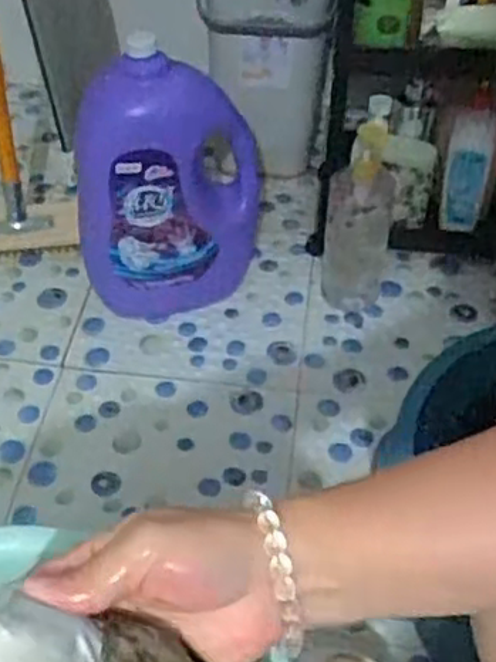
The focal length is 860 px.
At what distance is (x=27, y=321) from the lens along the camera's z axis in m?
1.119

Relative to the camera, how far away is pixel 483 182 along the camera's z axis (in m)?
1.105

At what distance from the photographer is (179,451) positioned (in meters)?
0.984

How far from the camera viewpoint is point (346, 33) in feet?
3.785

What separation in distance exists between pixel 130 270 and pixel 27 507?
30.6 cm

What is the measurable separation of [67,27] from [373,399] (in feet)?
2.113

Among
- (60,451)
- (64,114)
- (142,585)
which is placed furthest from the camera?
(64,114)

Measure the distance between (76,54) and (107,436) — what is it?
543 mm

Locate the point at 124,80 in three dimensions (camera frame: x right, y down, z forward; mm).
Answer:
(-132, -267, 897)

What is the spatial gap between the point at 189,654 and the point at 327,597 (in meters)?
0.058

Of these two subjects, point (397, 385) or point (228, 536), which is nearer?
point (228, 536)

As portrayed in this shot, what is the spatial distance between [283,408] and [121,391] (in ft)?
0.640

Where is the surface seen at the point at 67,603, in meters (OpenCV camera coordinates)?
(-0.069, 0.103, 0.328)

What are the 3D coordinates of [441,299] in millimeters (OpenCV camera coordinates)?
(248, -43, 1142)

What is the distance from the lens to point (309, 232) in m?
1.236

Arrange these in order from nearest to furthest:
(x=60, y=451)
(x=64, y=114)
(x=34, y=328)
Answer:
1. (x=60, y=451)
2. (x=34, y=328)
3. (x=64, y=114)

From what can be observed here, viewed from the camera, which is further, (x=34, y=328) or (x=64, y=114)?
(x=64, y=114)

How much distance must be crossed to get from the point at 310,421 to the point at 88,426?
0.260 m

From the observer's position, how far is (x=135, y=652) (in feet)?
1.084

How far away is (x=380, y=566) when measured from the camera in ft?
1.137

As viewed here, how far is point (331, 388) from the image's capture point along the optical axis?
41.47 inches

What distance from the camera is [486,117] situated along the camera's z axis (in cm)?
109.3

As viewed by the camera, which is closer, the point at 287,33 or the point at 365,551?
the point at 365,551
